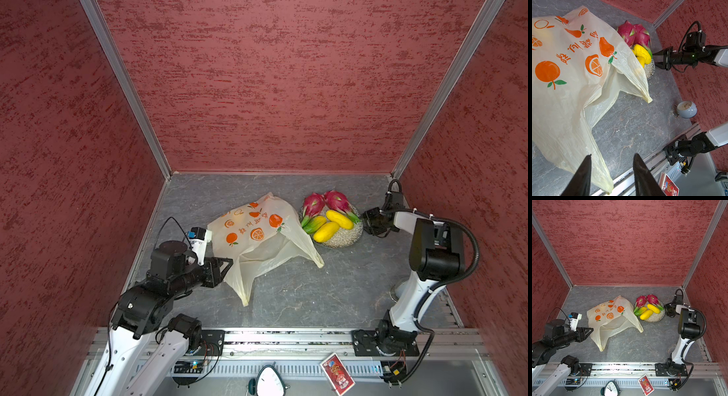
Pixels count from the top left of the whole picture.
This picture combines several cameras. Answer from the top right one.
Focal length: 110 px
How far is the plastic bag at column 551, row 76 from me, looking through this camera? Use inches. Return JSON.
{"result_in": 7.2}
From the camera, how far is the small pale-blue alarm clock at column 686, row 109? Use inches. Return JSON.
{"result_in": 23.7}
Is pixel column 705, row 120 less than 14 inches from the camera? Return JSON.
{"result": false}
